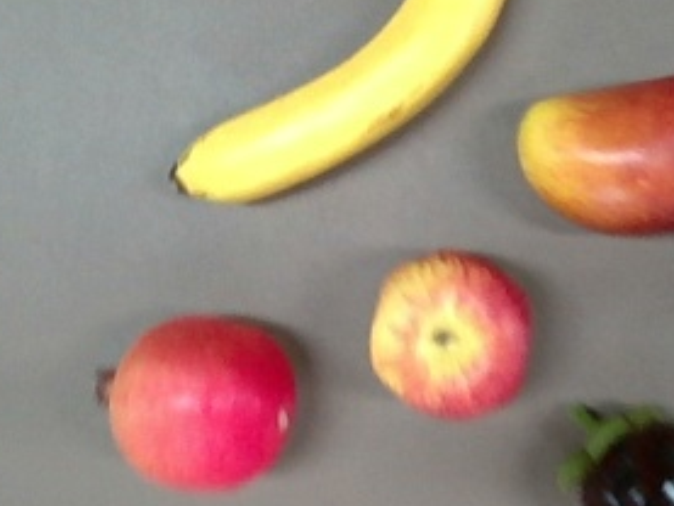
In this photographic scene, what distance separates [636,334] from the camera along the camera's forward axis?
0.425 m

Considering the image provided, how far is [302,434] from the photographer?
0.454m

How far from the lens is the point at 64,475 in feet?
1.556

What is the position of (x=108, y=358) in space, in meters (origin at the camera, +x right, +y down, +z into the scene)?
(-0.110, 0.052, 0.467)

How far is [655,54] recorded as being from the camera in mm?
417

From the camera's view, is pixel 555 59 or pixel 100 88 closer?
pixel 555 59

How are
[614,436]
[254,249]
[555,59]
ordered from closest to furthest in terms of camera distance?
[614,436] → [555,59] → [254,249]

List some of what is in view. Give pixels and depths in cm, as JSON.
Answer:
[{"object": "banana", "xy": [373, 59], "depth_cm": 40.1}, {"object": "apple", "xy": [451, 336], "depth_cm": 37.5}]

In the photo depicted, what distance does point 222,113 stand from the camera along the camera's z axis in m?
0.451

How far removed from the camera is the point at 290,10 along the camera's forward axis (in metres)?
0.444

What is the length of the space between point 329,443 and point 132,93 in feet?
0.616

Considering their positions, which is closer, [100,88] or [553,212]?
[553,212]

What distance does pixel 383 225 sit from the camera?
0.442 meters

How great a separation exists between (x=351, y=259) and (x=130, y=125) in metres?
0.120

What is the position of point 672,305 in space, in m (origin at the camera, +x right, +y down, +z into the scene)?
(0.155, 0.024, 0.421)

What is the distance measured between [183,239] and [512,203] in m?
0.155

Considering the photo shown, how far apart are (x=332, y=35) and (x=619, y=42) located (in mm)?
129

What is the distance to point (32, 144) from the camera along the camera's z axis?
0.467 m
